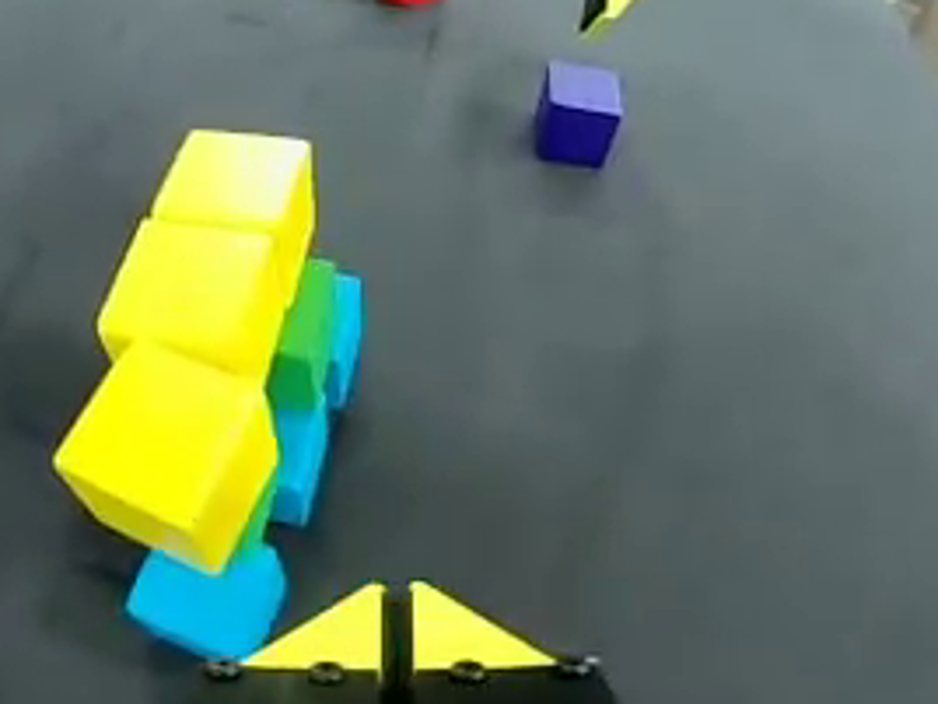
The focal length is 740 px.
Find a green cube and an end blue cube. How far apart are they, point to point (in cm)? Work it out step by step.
Green cube: at (302, 352), depth ~ 17.3 cm
End blue cube: at (582, 103), depth ~ 28.2 cm
Difference across the image ~ 13.5 cm
Depth difference = 28.2 - 17.3 = 10.9 cm
Straight-line distance = sqrt(difference across the image**2 + depth difference**2) = sqrt(13.5**2 + 10.9**2) = 17.4 cm
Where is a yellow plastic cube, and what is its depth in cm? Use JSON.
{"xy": [232, 176], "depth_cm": 16.4}
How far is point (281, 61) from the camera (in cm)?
33.4
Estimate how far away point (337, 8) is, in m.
0.364
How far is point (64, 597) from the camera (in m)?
0.189
